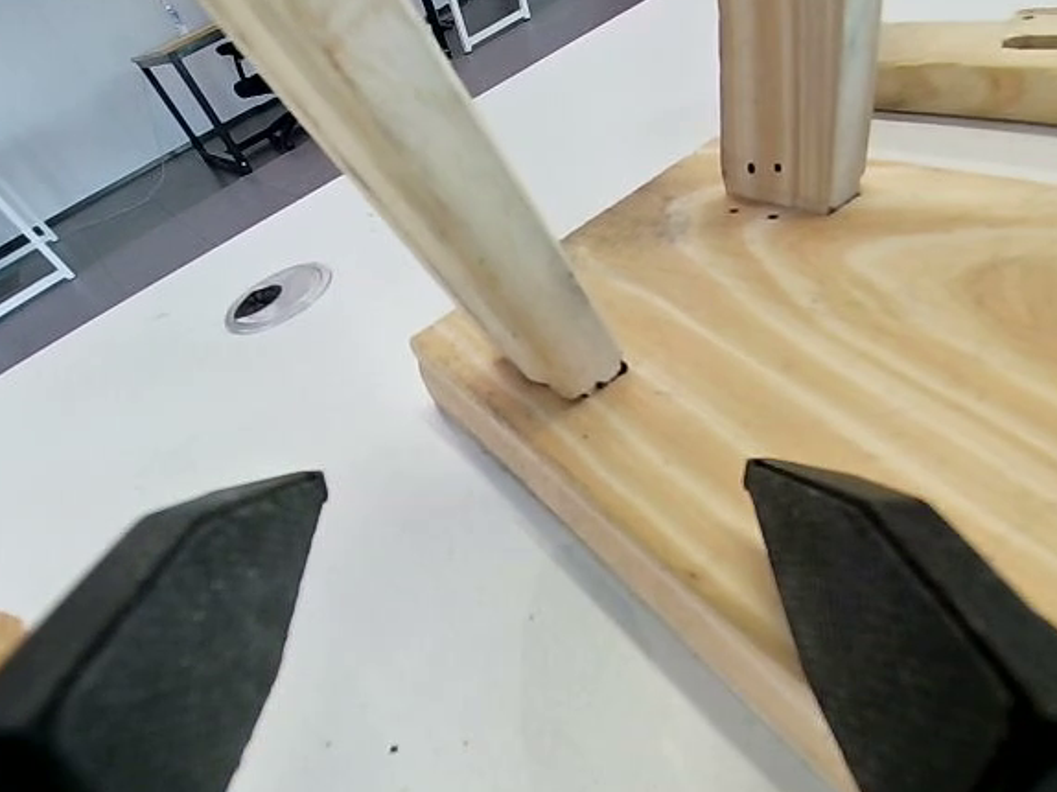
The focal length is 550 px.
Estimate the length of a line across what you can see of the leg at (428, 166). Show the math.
True span ≈ 2.5 cm
Endpoints: (378, 208), (479, 126)
Span in pixels = √((479 - 378)² + (208 - 126)²) = 130 px
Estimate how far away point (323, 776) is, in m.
0.135
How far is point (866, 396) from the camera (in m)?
0.123
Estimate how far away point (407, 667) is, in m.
0.147
